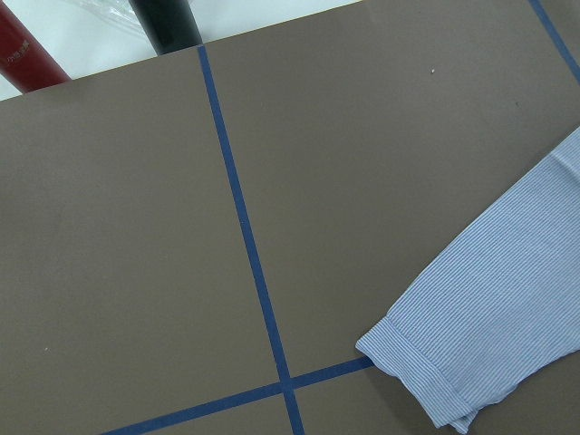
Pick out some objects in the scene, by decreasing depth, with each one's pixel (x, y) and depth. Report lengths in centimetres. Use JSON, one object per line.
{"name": "black tube", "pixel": [169, 25], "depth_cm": 55.7}
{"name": "dark red tube", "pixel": [24, 61], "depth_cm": 52.6}
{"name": "light blue sock", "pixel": [500, 304], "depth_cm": 39.7}

